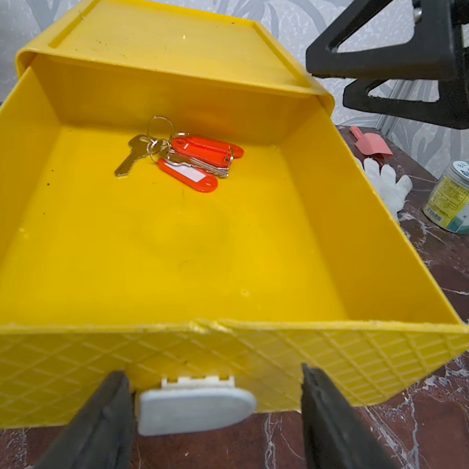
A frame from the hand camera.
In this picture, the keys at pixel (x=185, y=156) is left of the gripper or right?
left
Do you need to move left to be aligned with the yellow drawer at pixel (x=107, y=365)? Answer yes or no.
Yes
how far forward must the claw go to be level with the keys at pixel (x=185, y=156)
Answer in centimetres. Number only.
16.4
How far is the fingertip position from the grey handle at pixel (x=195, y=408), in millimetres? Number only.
13
